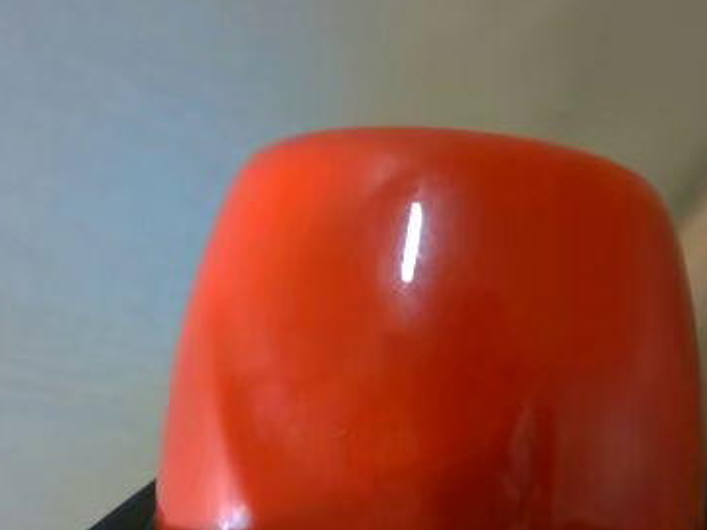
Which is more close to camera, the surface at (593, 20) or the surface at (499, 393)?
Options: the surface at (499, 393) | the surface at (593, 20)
the surface at (499, 393)
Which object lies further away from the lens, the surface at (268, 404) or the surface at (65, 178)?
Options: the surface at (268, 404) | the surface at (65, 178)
the surface at (65, 178)
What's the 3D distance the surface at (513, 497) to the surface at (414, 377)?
0.015 metres
